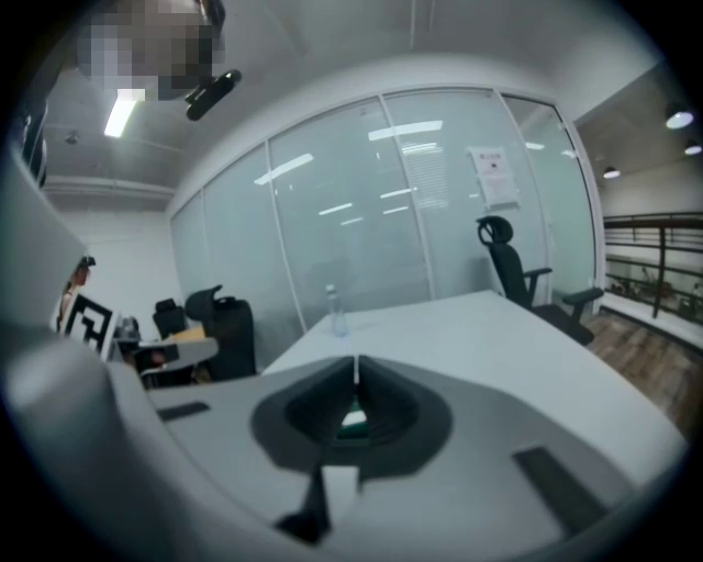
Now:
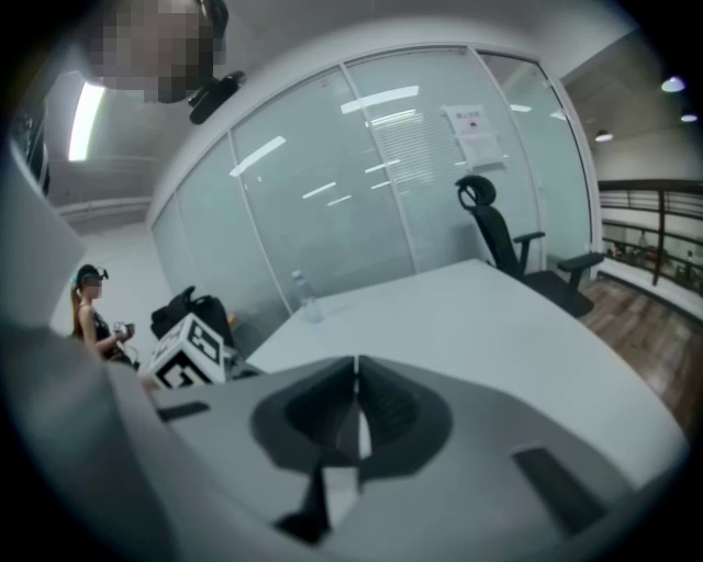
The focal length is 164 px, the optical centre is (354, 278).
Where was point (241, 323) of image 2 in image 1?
hidden
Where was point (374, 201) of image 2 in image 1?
[398, 227]
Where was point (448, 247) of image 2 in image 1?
[463, 277]
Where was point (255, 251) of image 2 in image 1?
[276, 259]
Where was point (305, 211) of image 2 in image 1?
[332, 228]
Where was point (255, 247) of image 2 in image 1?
[276, 255]
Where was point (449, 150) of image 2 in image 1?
[471, 188]
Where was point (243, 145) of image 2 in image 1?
[277, 156]
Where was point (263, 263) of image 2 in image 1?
[282, 272]
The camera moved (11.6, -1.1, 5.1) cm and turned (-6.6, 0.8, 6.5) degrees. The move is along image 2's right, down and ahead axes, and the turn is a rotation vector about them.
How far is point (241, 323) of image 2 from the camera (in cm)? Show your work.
Match in image 1: hidden, so can't triangulate
Depth ≈ 157.9 cm
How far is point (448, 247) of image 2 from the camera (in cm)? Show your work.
Match in image 1: (463, 277)
Lens distortion: too large to triangulate
Depth ≈ 101.0 cm
